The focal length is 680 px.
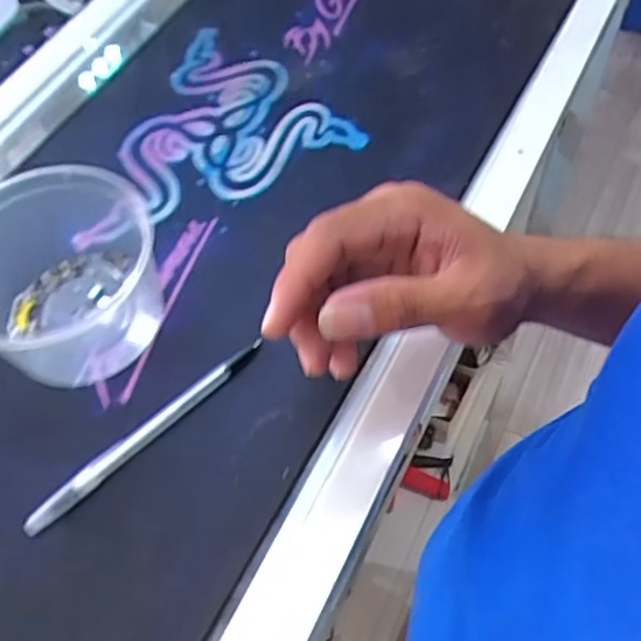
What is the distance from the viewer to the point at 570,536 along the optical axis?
247 millimetres

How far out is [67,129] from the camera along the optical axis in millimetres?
542

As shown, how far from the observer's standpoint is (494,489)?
34.6cm

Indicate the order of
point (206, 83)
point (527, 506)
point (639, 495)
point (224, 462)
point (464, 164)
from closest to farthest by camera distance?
point (639, 495) → point (527, 506) → point (224, 462) → point (464, 164) → point (206, 83)

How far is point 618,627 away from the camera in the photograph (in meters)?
0.196

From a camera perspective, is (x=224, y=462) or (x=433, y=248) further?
(x=224, y=462)

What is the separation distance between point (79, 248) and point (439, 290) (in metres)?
0.267

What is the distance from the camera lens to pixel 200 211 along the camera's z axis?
18.02 inches

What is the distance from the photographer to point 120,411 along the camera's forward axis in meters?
0.386

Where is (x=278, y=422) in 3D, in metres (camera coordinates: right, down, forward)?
(-0.023, 0.057, 0.377)

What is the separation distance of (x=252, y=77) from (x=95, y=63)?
14.7cm

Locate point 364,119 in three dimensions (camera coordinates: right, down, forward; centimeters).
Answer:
(3.2, -14.3, 49.0)

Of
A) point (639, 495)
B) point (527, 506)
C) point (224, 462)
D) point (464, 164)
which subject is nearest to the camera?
point (639, 495)

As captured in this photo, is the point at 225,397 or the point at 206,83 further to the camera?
the point at 206,83

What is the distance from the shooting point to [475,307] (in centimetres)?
28.3

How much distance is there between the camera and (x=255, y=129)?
0.496 m

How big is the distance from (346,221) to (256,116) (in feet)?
0.797

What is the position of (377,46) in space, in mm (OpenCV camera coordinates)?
(45, -213, 536)

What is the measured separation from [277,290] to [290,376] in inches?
4.80

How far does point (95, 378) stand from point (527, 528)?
25.1cm

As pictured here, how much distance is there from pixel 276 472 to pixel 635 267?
0.220m

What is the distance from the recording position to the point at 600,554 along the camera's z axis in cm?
22.0

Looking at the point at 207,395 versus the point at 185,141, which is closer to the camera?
the point at 207,395
